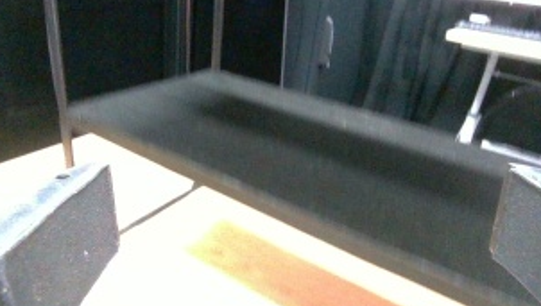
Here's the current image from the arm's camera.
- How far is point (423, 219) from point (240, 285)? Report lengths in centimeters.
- Approximately 16.1 centimeters
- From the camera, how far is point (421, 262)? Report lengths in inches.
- Approximately 6.4 inches
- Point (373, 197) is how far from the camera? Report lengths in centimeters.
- Approximately 20.3 centimeters
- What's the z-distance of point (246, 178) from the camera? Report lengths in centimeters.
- Approximately 20.5 centimeters
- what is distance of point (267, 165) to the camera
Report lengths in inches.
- Approximately 8.6 inches
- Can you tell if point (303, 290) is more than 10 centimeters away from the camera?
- Yes
